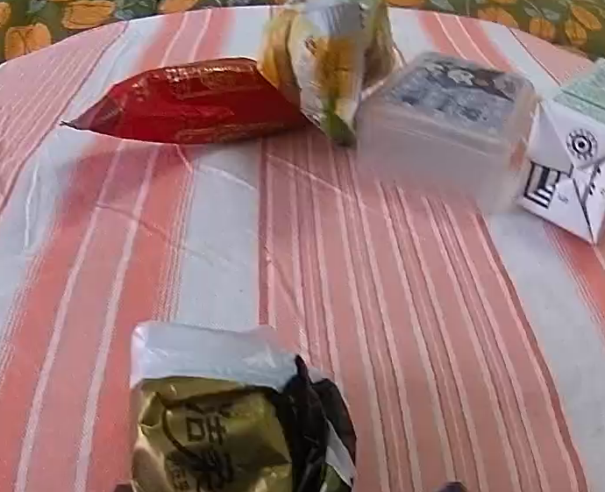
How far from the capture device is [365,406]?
0.135 metres

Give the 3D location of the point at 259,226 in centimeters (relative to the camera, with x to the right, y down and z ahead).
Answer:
(-1.5, -0.7, 19.0)

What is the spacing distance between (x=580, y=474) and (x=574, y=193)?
0.105 metres

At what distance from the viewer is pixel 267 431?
3.76 inches

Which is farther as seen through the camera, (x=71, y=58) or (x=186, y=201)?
(x=71, y=58)

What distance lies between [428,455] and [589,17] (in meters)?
0.517

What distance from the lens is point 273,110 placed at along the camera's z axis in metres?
0.226

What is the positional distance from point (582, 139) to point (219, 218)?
133mm

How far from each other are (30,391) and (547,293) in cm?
16.6

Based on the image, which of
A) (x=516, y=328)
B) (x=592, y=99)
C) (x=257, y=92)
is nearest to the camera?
(x=516, y=328)

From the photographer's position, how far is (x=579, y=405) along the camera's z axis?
0.444 feet

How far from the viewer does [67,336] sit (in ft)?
0.493

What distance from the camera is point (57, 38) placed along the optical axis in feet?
1.336

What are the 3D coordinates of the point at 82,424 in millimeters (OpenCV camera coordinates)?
(-58, 45, 128)

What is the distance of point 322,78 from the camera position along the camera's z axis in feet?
0.598

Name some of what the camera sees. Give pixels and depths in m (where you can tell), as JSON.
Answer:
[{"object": "red snack packet", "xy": [196, 101], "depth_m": 0.211}, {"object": "milk carton", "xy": [592, 148], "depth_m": 0.169}, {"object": "yellow snack bag", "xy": [327, 41], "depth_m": 0.162}, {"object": "clear plastic box", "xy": [445, 124]}]

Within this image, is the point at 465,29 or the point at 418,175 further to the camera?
the point at 465,29

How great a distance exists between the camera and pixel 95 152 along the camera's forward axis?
0.758 ft
